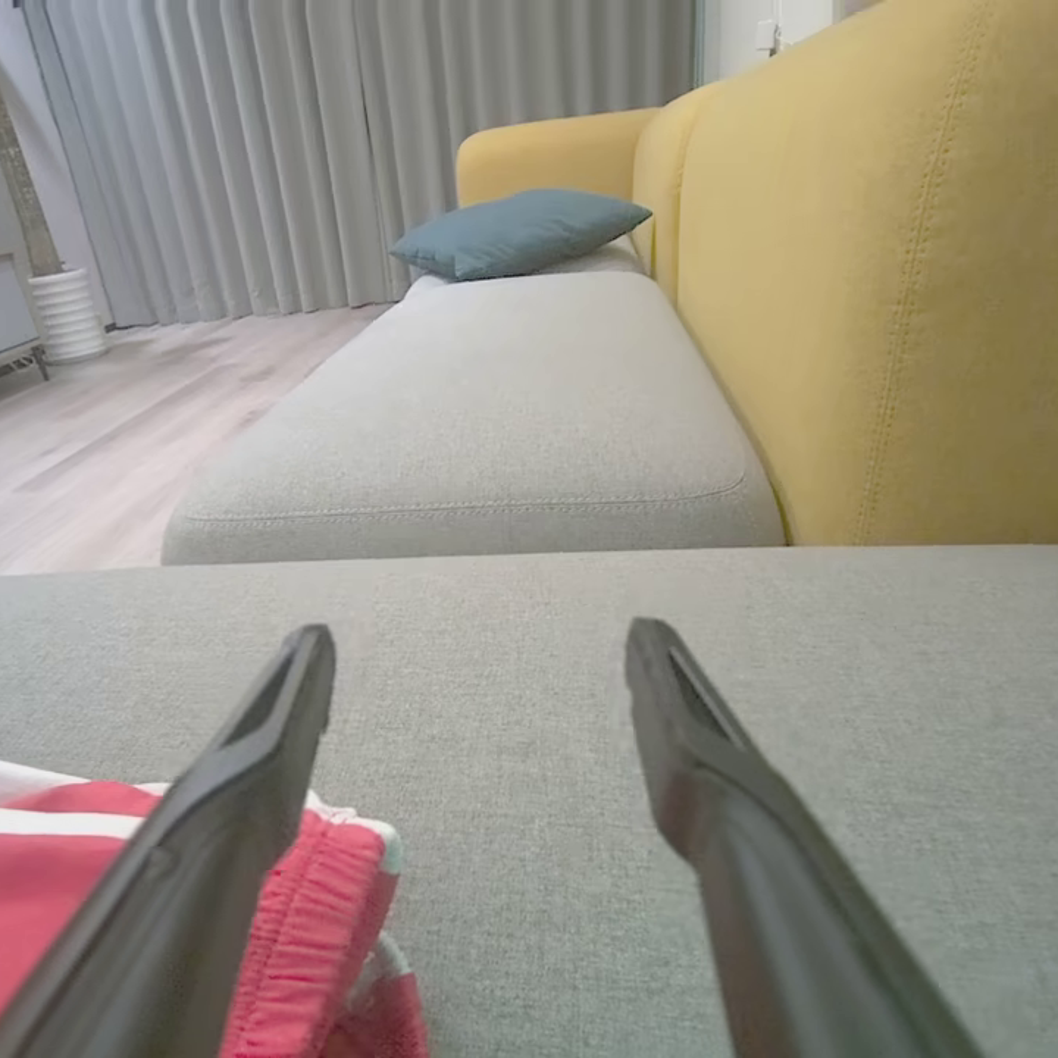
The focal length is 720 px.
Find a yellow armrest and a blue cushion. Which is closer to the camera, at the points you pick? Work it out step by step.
Yellow armrest: at (569, 152), depth ≈ 246.7 cm
Blue cushion: at (504, 237), depth ≈ 155.1 cm
Depths: 155.1 < 246.7
Closer to the camera: blue cushion
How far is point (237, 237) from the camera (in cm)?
358.1
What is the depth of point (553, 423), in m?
0.67
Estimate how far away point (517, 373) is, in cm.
80.8
